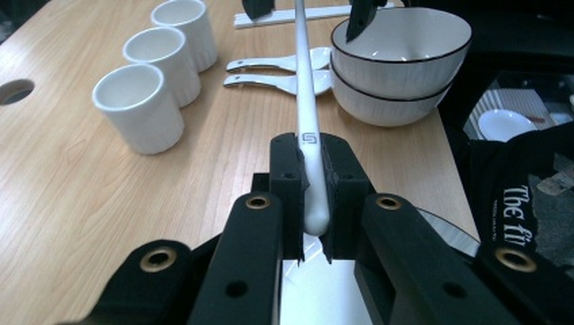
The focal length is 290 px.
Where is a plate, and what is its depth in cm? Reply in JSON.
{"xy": [502, 123], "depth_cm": 108.5}
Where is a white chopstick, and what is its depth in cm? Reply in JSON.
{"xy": [317, 214], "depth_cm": 8.8}
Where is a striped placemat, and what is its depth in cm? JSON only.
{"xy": [520, 100], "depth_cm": 116.9}
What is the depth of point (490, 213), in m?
0.290
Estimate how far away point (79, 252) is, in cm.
24.0
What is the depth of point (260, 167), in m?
0.283
